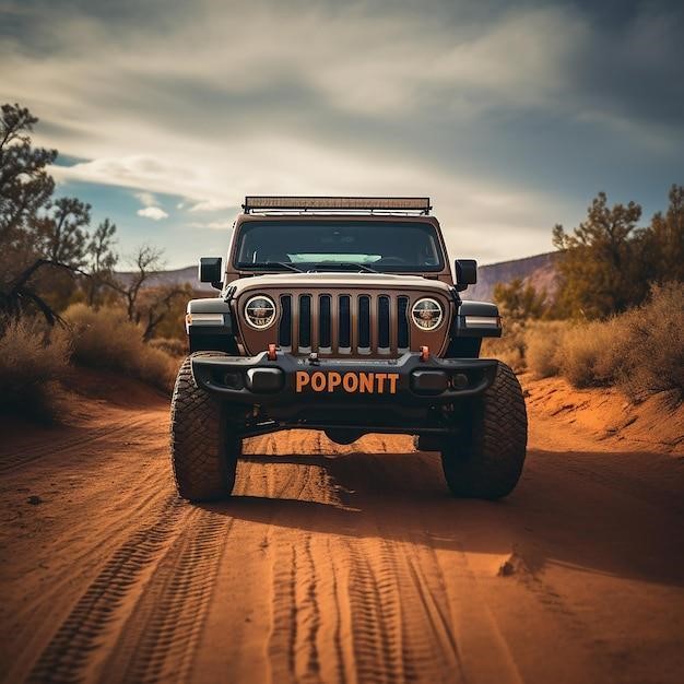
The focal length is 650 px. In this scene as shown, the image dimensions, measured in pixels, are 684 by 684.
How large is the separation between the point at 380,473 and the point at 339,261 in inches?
82.7

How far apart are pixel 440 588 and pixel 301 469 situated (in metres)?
3.49

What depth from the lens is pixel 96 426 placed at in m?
10.5

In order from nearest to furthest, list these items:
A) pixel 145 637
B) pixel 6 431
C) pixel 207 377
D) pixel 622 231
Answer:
pixel 145 637 → pixel 207 377 → pixel 6 431 → pixel 622 231

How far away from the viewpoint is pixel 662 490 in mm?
5742

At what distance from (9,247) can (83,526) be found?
2589cm

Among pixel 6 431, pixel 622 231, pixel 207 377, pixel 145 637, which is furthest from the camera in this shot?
pixel 622 231

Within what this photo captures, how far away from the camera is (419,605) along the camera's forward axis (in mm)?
2967

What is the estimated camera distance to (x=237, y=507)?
15.4ft

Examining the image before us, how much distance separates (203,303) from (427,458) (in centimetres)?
359

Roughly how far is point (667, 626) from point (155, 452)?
601cm

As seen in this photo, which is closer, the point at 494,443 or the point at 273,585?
the point at 273,585

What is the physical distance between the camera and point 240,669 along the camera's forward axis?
2389 millimetres

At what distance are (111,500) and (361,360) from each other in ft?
7.45

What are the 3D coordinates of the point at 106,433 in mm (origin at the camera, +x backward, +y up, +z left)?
(-9594, -1339, 3455)

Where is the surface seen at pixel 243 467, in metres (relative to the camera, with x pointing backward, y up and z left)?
(-6.57, -1.26, 0.99)

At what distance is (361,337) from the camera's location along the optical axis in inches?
181

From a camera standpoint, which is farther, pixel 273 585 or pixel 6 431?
pixel 6 431

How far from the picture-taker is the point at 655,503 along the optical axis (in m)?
5.18

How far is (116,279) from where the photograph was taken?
4359 centimetres

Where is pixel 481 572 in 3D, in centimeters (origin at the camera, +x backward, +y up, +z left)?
(-339, -119, -72)

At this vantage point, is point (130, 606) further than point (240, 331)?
No

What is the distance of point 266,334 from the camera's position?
4.63 meters
